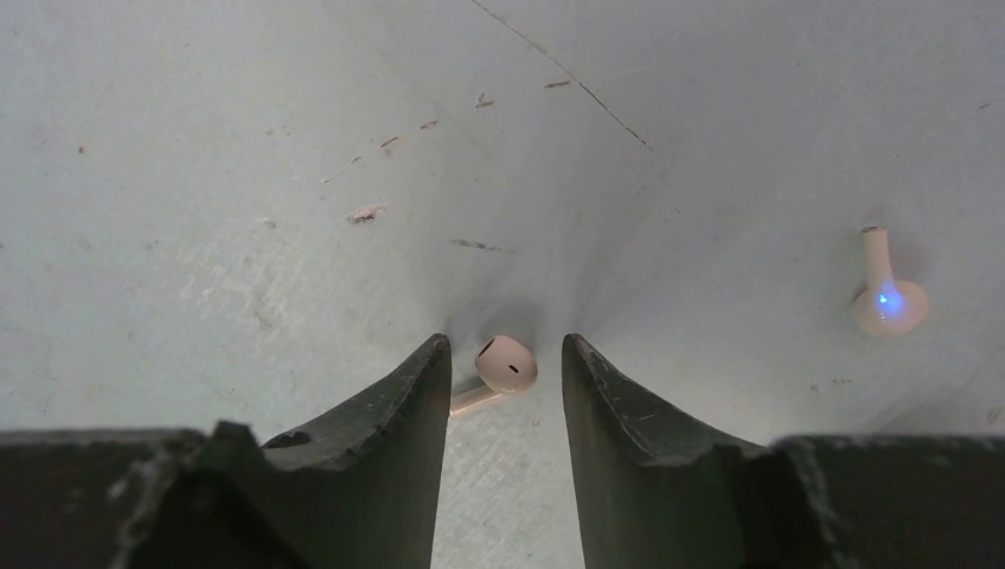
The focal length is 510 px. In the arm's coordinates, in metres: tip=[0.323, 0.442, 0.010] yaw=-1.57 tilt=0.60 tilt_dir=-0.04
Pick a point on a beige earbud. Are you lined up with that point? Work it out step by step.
Beige earbud: at (504, 362)
Spot straight below the gripper: (504, 345)
Offset right in the picture ≈ -0.001 m
Offset up in the picture ≈ -0.005 m
Picture right, in the arm's axes = (cos(yaw), sin(yaw)) = (cos(-1.57), sin(-1.57)) = (0.001, -1.000)
Picture up, in the arm's axes = (-sin(yaw), cos(yaw)) = (1.000, 0.001)
Move = offset right · picture right + offset up · picture up = -0.001 · (0.001, -1.000) + (-0.005) · (1.000, 0.001) = (-0.005, 0.001) m
Goal = tip + move = (0.323, 0.442) + (-0.005, 0.001) = (0.318, 0.443) m
Distance to move = √((-0.005)² + 0.001²) = 0.005 m
Lined up (within 0.02 m)? 0.005 < 0.02, so yes
